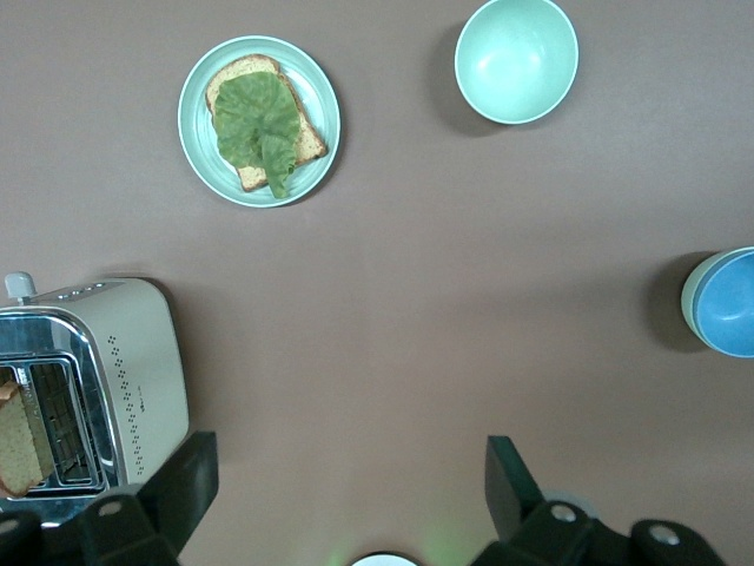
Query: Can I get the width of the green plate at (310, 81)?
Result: 7.8 in wide.
